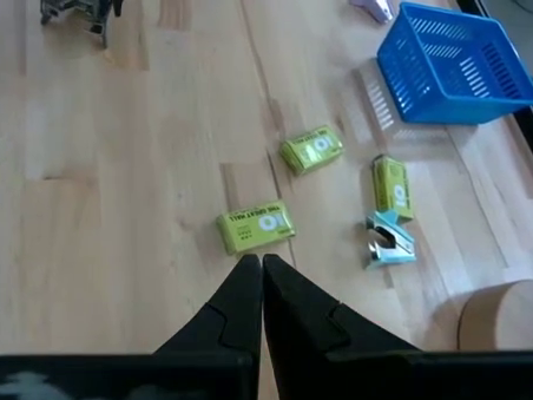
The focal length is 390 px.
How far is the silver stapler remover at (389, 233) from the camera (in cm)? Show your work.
Actual span: about 4.1 cm
Endpoints: (388, 211), (392, 263)
Span in the image = sqrt((392 - 388)^2 + (263 - 211)^2) = 52 px
Depth = focal length * actual span / span in the image = 390 * 4.1 / 52 = 30.7 cm
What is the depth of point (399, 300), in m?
0.31
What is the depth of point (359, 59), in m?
0.40
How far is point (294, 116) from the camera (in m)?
0.34
